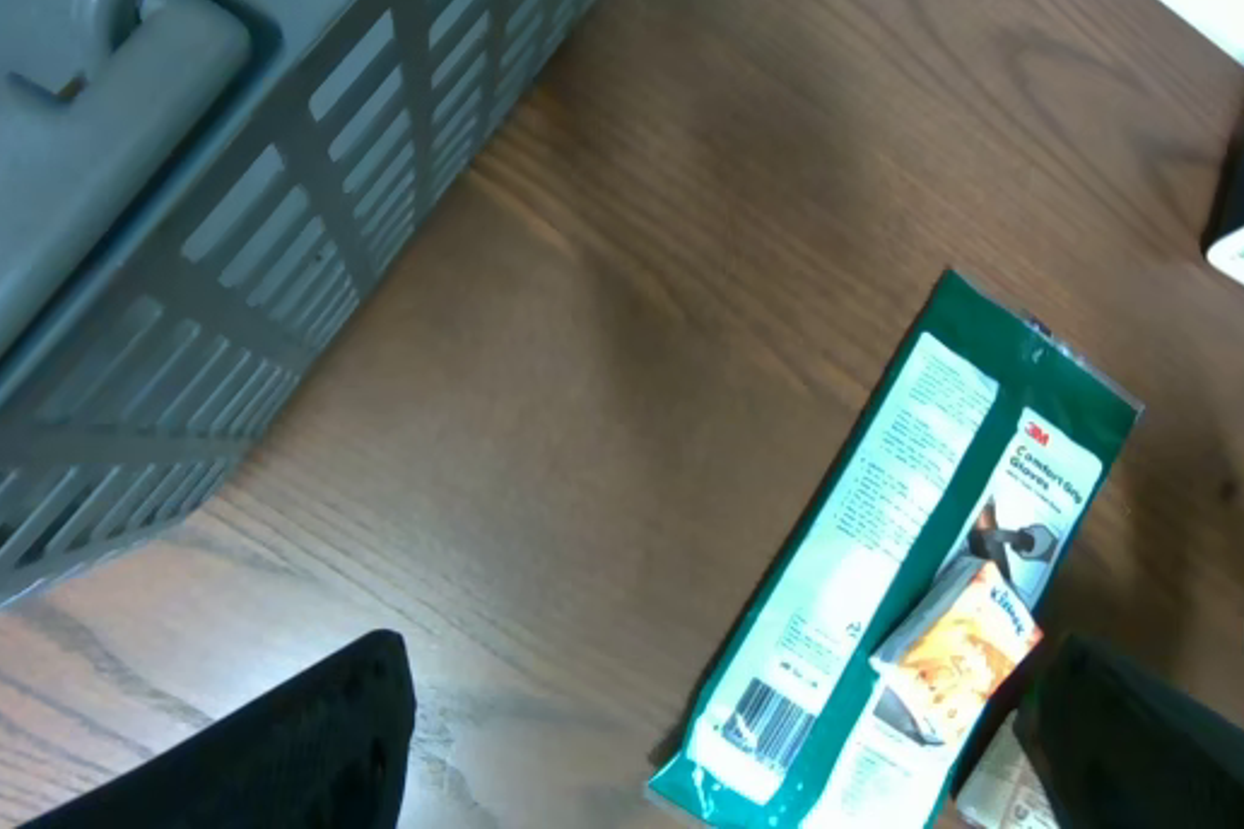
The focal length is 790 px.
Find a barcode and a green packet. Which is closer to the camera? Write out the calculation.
Barcode: at (765, 731), depth ≈ 36.0 cm
Green packet: at (996, 422), depth ≈ 41.6 cm
Comparison: 36.0 < 41.6
Closer: barcode
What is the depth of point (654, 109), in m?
0.40
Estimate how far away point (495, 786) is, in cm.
33.9
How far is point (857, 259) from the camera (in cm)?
41.7
